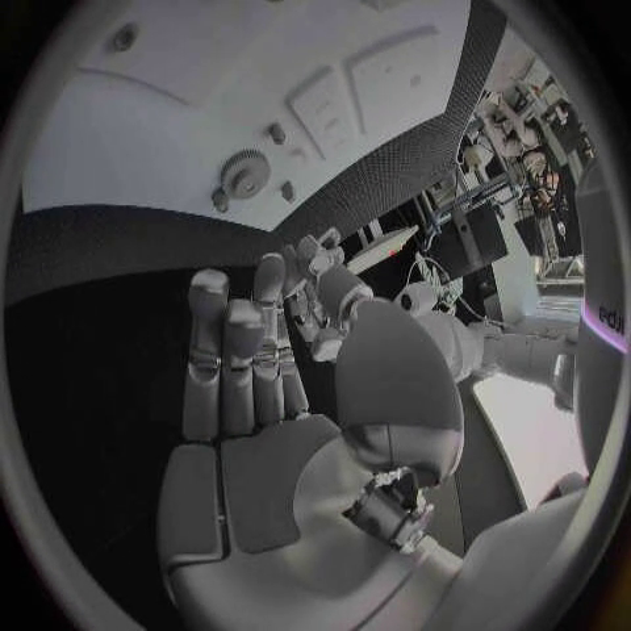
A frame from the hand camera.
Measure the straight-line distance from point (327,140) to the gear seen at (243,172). 4.5 inches.
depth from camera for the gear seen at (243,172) 6.6 inches.
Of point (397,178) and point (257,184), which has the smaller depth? Point (257,184).
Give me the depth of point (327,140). 7.4 inches.
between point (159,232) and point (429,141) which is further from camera Point (429,141).
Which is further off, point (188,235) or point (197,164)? Point (188,235).
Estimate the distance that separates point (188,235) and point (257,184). 5.2 inches.
